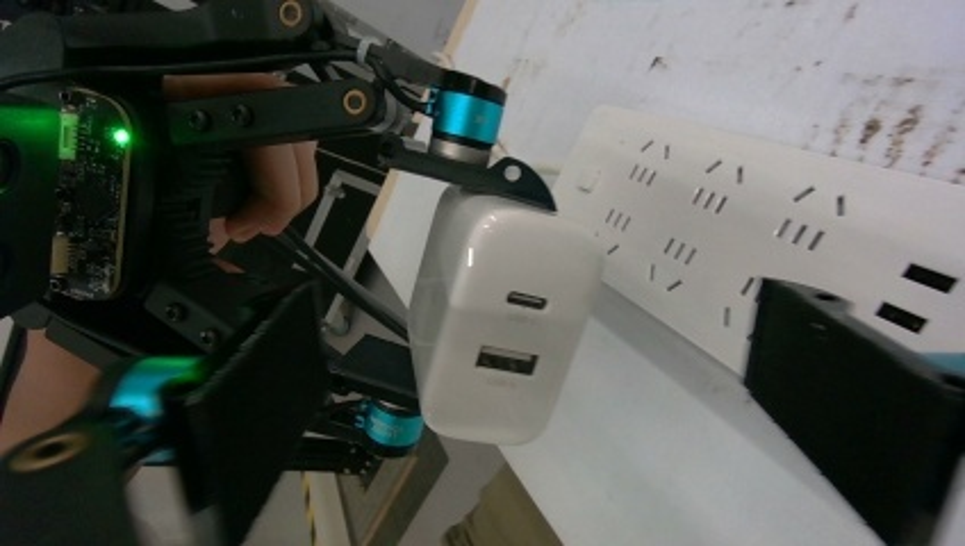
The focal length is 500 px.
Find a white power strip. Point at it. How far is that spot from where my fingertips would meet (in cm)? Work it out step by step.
Where the fingertips would meet: pixel (520, 310), depth ≈ 11.2 cm
White power strip: pixel (715, 210), depth ≈ 21.1 cm
Ahead = object depth − fingertip depth = 21.1 − 11.2 = 9.9 cm
Right of the fingertips ≈ 9.2 cm
Down from the fingertips ≈ -3.6 cm
Distance = √(ahead² + right² + down²) = √(9.9² + 9.2² + (-3.6)²) = 14.0 cm
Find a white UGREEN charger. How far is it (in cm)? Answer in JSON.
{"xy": [510, 271], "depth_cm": 8.0}
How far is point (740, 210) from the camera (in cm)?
20.2
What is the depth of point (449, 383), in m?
0.09
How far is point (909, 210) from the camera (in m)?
0.16
